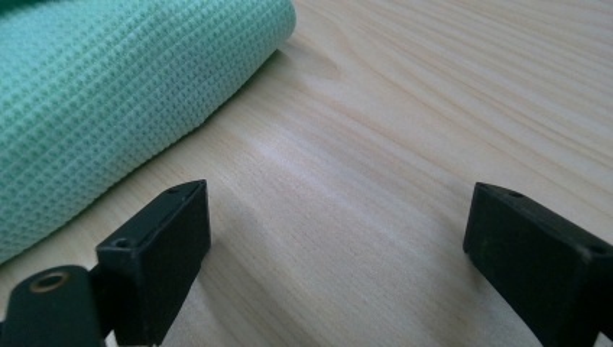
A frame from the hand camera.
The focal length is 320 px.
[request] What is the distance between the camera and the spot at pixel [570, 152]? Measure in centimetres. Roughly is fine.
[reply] 12 cm
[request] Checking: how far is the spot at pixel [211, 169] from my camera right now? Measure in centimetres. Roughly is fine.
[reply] 11 cm
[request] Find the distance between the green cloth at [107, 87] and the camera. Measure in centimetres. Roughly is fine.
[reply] 10 cm
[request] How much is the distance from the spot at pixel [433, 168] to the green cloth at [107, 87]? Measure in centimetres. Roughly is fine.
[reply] 11 cm
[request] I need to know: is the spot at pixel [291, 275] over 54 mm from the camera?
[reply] yes
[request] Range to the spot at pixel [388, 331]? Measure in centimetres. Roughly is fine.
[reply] 9 cm
